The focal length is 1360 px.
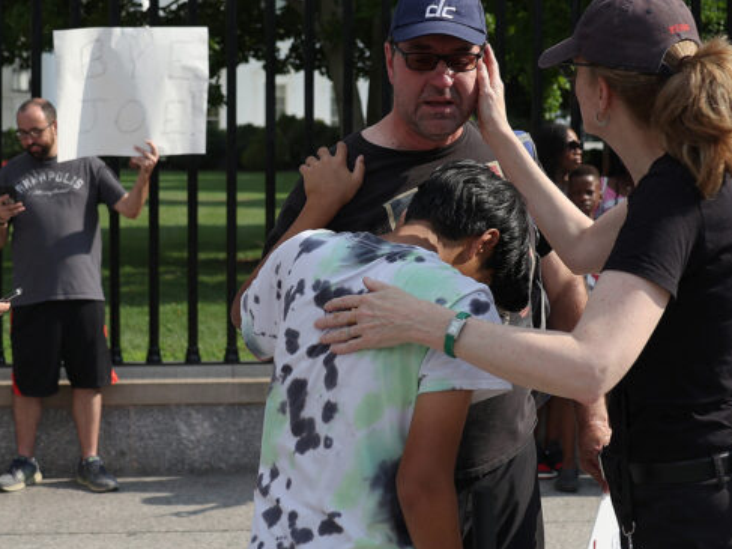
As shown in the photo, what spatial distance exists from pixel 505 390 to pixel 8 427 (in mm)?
4582

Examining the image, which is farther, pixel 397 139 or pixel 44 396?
pixel 44 396

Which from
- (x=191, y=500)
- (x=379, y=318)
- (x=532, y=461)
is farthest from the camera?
(x=191, y=500)

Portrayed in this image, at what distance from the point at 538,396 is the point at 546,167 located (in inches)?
109

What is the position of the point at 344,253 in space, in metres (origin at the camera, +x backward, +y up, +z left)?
(-2.45, 0.04, 0.04)

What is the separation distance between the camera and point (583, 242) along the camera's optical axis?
298cm

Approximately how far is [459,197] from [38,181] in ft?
14.3

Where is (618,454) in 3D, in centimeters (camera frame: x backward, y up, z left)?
(-263, -35, -49)

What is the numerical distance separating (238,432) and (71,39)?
2.02m

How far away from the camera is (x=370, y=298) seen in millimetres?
2319

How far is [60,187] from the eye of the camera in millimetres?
6579

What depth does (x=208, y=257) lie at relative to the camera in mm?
17722

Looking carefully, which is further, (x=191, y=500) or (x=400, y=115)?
(x=191, y=500)

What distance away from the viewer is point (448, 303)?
94.1 inches

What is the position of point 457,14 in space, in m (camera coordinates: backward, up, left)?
(-3.12, 0.60, -0.21)

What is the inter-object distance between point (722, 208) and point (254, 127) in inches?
1911

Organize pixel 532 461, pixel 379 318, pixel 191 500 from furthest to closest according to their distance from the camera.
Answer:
pixel 191 500 → pixel 532 461 → pixel 379 318

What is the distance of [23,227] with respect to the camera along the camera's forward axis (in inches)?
257

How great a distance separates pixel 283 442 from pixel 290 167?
141ft

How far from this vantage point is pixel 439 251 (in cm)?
262

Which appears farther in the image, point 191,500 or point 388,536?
point 191,500

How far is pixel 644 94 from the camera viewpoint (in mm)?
2576

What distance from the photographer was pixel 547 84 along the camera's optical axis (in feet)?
47.2
